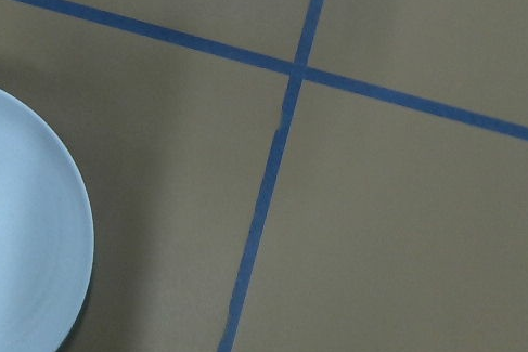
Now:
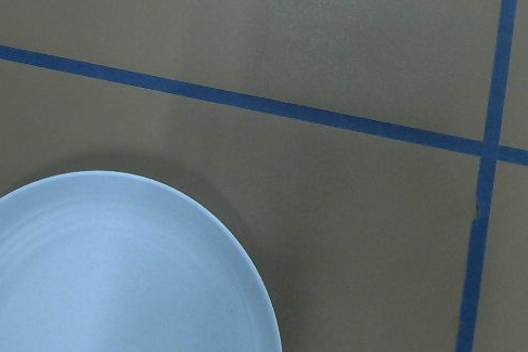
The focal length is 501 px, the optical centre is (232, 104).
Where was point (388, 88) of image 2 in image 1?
[217, 9]
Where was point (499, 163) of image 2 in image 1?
[304, 81]
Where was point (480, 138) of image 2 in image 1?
[292, 59]
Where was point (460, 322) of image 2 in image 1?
[255, 211]
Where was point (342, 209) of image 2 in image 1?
[166, 116]
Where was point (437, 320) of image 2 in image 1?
[237, 209]
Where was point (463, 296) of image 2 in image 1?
[260, 190]
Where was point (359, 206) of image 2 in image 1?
[181, 113]
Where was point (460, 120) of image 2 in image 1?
[276, 42]
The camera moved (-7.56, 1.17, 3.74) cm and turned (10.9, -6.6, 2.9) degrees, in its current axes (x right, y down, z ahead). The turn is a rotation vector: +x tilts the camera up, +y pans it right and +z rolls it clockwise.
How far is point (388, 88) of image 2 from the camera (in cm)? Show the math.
In image 1: (217, 9)
Lens distortion: small
Corrected for the turn = (217, 9) rotated by (-10.9, 6.6, -2.9) degrees = (272, 105)
Shift in x = 272 - 388 = -116 px
Pixels from centre = 272 - 232 = 40 px
Depth = (focal length · move right - pixels from centre · move ahead) / shift = (501 · (-7.56) - 40 · 3.74) / (-116) = (-3787.56 - 149.6) / (-116) = -3937.16 / (-116) = 33.9 cm
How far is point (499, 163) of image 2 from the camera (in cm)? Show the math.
In image 1: (304, 81)
Lens distortion: small
Corrected for the turn = (304, 81) rotated by (-10.9, 6.6, -2.9) degrees = (366, 172)
Shift in x = 366 - 499 = -133 px
Pixels from centre = 366 - 232 = 134 px
Depth = (focal length · move right - pixels from centre · move ahead) / shift = (501 · (-7.56) - 134 · 3.74) / (-133) = (-3787.56 - 501.16) / (-133) = -4288.72 / (-133) = 32.2 cm
